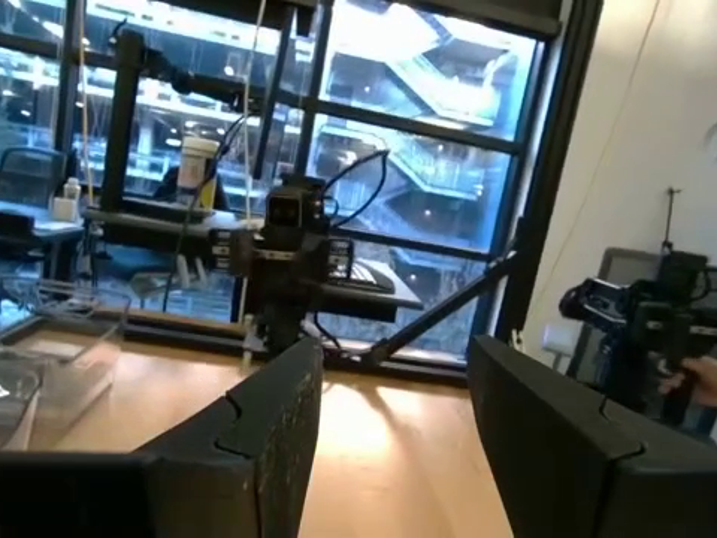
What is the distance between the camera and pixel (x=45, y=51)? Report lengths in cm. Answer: 279 cm.
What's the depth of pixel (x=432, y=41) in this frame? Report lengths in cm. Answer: 337 cm.
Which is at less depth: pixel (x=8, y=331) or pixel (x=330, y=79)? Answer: Pixel (x=8, y=331).
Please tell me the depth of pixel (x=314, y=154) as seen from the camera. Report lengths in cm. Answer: 349 cm.
